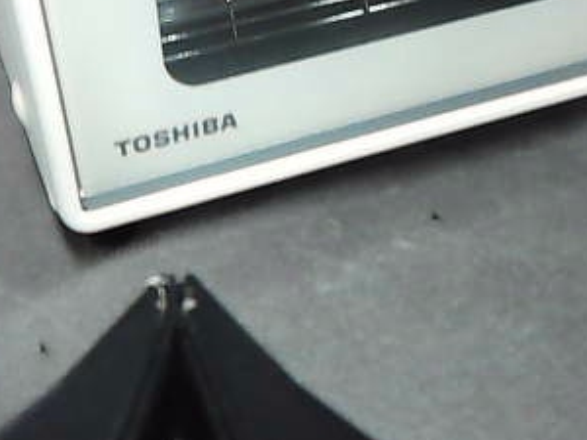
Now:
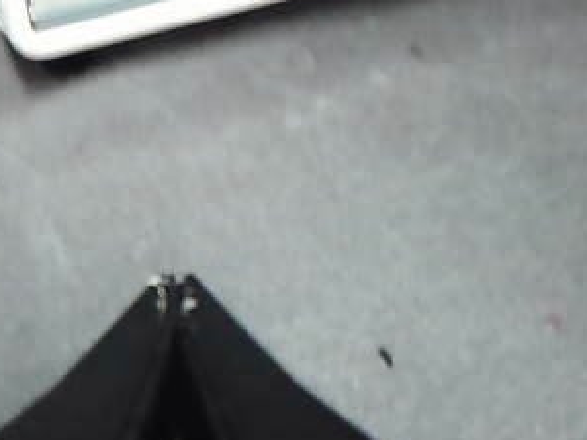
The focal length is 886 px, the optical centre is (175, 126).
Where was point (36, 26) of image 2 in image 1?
[84, 203]
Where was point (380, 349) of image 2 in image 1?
out of view
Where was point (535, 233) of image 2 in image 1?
[558, 395]
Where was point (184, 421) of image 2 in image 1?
on the gripper
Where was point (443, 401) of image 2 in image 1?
out of view
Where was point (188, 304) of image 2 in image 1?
on the gripper
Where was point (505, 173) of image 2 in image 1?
[527, 335]
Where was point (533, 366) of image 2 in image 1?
out of view
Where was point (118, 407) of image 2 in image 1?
on the gripper
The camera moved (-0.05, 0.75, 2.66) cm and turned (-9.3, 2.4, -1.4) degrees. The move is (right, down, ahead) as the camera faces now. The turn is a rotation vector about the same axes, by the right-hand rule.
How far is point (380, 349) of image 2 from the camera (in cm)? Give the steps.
Same point in image 1: out of view, so can't triangulate
Depth by eye ≈ 21.4 cm
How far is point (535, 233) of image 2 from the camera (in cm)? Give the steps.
Same point in image 1: (558, 395)
Lens distortion: small
With the camera's turn undone = (558, 395) rotated by (9.3, -2.4, 1.4) degrees = (498, 249)
Parallax in x = 498 - 535 = -37 px
Pixels from centre = 498 - 175 = 323 px
Depth = (focal length × move right - pixels from centre × move ahead) / parallax = (886 × (-0.05) - 323 × 2.66) / (-37) = (-44.3 - 859.18) / (-37) = -903.48 / (-37) = 24.4 cm
